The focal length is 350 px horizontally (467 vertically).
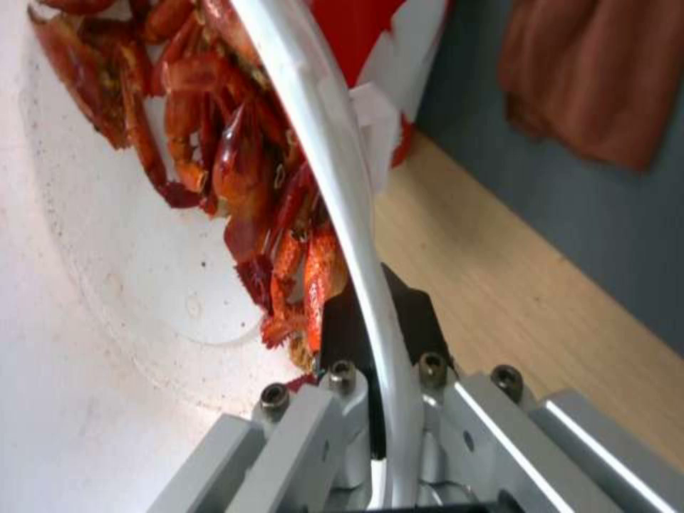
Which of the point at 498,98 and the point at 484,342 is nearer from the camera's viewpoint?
the point at 498,98

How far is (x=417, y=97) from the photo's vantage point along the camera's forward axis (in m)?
0.478

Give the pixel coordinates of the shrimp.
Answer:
[236,170]

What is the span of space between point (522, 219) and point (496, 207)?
35mm

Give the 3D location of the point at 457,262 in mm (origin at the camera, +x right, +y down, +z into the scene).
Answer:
(178, 1, 529)

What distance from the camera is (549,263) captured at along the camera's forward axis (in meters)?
0.397

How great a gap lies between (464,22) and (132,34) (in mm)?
380

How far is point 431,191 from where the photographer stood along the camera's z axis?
53.0 centimetres

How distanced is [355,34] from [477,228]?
26.3cm

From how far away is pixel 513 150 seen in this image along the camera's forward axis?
0.394 metres

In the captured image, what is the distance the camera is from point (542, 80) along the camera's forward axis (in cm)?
33.2

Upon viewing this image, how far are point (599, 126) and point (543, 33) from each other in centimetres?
8.2

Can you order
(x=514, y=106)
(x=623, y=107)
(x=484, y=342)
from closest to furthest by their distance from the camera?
(x=623, y=107) < (x=514, y=106) < (x=484, y=342)

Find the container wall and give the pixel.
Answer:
[99,300]

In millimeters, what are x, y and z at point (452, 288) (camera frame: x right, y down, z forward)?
(179, 33, 556)

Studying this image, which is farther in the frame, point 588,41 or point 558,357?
point 558,357

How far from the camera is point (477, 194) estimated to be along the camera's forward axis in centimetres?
45.8

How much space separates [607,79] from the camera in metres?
0.289

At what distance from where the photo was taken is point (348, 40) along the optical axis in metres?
0.319
